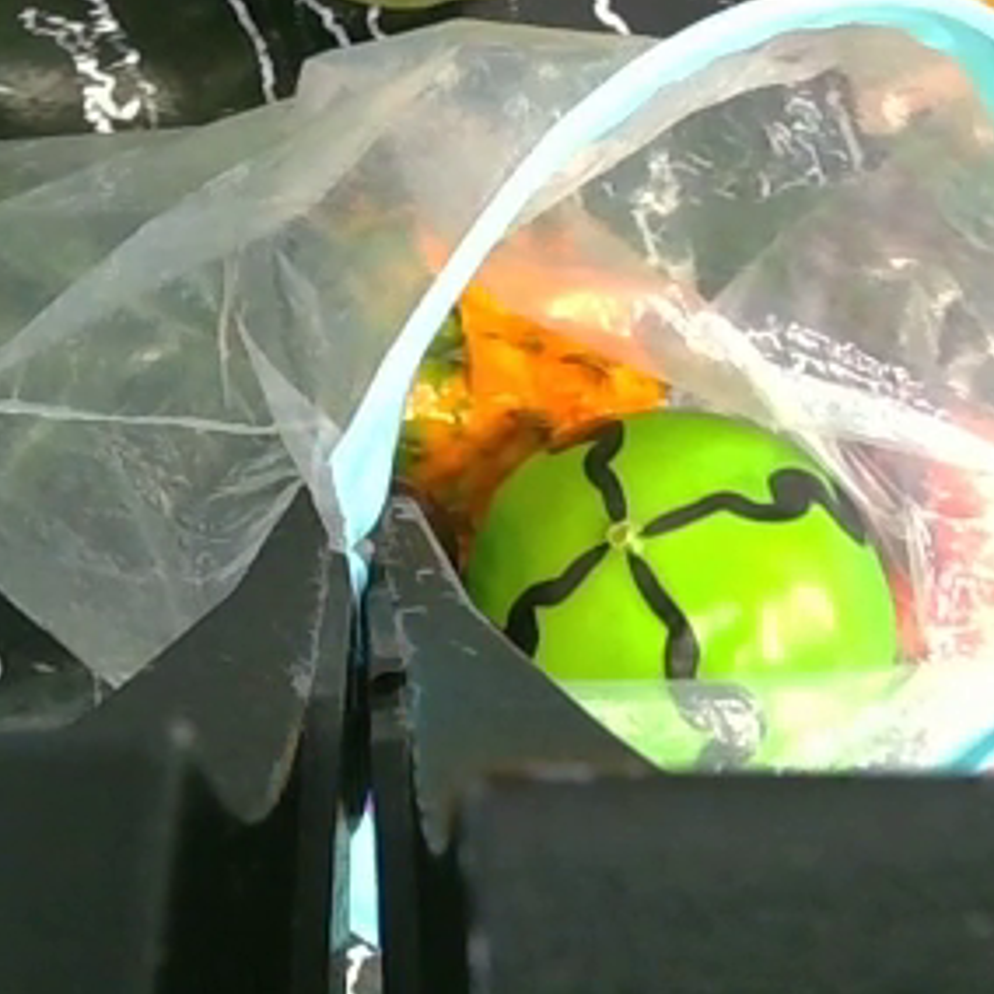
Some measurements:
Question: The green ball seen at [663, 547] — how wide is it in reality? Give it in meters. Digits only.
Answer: 0.049

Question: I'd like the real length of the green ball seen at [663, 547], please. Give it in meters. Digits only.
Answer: 0.071

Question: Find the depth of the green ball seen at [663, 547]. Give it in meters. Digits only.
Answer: 0.235

